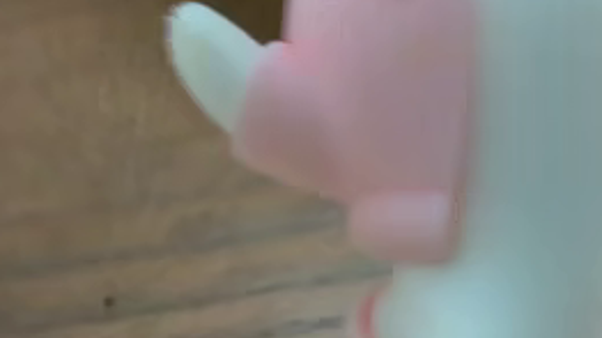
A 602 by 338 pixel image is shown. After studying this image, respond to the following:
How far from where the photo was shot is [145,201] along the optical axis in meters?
0.172

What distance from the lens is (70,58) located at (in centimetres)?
17.0

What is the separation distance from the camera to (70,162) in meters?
0.173

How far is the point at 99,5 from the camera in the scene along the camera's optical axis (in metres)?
0.167

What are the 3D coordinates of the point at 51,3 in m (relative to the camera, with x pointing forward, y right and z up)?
(0.168, -0.050, 0.034)

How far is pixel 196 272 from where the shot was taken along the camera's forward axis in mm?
173

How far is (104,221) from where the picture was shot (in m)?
0.174

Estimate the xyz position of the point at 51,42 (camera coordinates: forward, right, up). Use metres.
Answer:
(0.170, -0.050, 0.026)

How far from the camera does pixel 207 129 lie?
167 mm

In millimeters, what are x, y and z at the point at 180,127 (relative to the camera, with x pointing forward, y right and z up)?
(168, -24, 9)

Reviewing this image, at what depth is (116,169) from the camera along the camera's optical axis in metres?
0.172

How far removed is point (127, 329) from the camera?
0.582 feet
